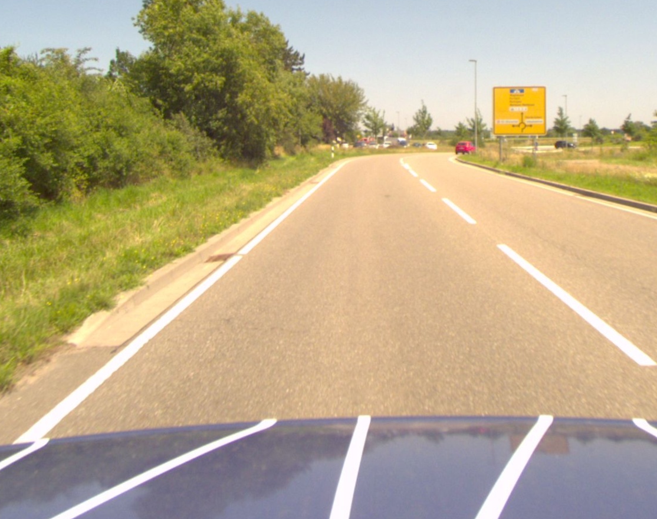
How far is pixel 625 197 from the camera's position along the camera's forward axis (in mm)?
13835

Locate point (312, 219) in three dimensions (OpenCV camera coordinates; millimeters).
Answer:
(-311, -879, 11457)

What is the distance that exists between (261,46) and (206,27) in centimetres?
396

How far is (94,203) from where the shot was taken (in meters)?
12.8

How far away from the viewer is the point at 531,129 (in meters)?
31.3

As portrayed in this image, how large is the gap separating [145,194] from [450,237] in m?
9.39

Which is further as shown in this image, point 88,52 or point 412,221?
point 88,52

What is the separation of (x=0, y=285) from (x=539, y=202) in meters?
12.1

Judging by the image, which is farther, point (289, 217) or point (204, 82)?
point (204, 82)

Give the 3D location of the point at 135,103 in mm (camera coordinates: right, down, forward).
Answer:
(-8336, -6778, 22963)

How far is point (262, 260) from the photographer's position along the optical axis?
782cm

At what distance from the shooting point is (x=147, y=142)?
17.2m

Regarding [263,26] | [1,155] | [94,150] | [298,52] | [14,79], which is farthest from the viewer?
[298,52]

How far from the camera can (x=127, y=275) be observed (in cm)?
628

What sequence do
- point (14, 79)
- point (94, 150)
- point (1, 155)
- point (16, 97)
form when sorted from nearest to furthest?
1. point (1, 155)
2. point (16, 97)
3. point (14, 79)
4. point (94, 150)

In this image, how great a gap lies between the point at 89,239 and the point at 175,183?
10537 millimetres

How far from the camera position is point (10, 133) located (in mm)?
9628

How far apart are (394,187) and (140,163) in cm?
803

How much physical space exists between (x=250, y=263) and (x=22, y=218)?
13.3ft

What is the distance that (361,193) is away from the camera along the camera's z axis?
16067mm

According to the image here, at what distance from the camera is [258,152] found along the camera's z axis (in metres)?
31.1

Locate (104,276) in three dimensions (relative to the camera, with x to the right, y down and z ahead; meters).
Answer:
(-2.70, 0.15, 6.91)

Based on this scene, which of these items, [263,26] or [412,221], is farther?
[263,26]
